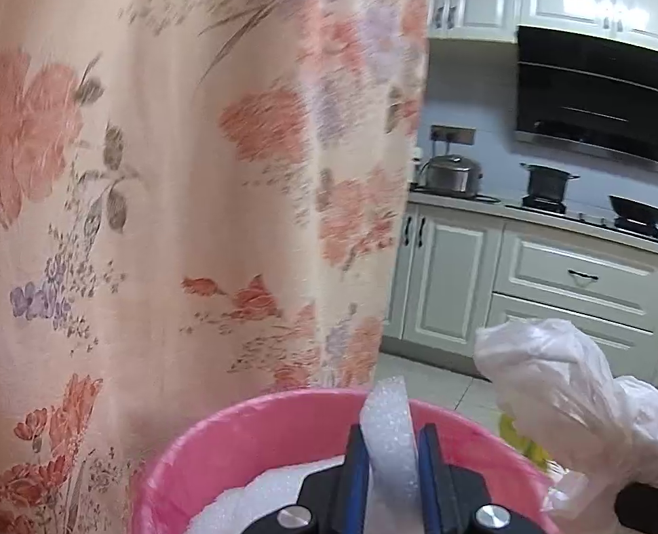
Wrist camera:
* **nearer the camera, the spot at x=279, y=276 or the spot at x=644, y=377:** the spot at x=279, y=276
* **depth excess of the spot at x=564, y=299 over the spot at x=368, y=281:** 91 centimeters
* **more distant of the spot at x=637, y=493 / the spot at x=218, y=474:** the spot at x=218, y=474
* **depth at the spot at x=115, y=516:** 26 centimeters
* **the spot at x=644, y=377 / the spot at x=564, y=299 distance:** 52 centimeters
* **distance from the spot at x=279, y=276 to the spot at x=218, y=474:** 18 centimeters
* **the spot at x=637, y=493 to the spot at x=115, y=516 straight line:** 35 centimeters
